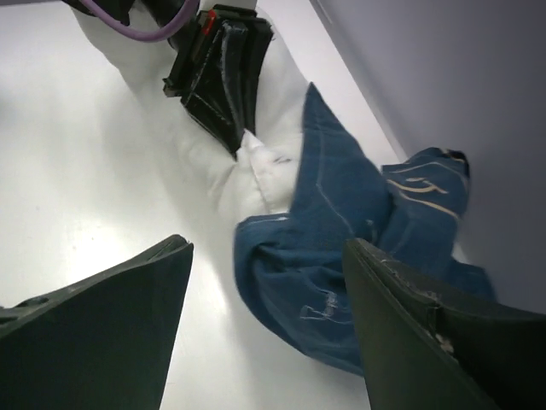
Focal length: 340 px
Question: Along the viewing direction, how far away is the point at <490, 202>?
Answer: Roughly 0.520 meters

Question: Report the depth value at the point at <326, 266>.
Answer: Roughly 0.251 meters

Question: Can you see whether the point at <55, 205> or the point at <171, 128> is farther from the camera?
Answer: The point at <55, 205>

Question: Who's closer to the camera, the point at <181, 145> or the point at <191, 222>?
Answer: The point at <181, 145>

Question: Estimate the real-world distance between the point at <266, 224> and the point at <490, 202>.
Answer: Roughly 0.437 meters

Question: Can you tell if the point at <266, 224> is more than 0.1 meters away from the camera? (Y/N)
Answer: Y

